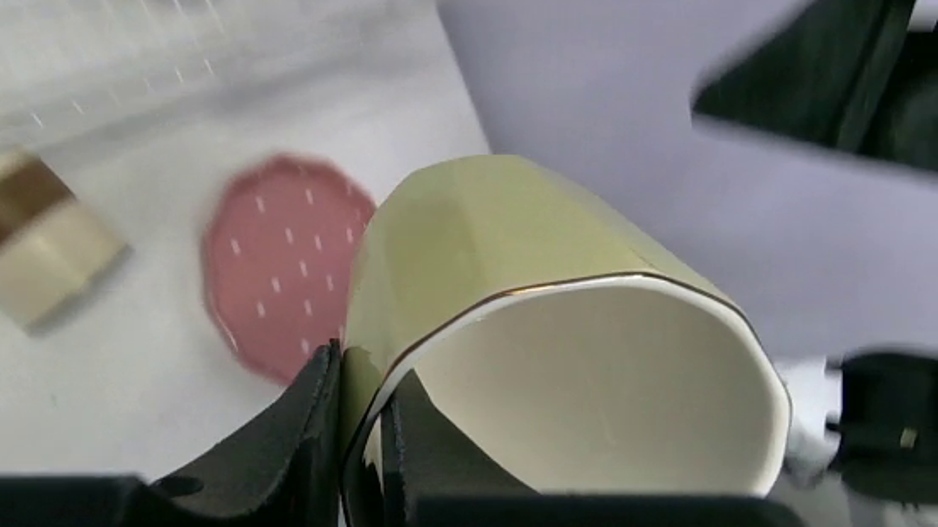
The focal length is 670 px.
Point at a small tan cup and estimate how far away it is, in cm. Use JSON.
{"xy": [585, 357], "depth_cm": 16.5}
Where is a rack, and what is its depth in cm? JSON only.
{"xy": [7, 29], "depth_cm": 42.4}
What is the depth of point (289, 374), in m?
0.527
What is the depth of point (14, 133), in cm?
41.8
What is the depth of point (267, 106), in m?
0.564
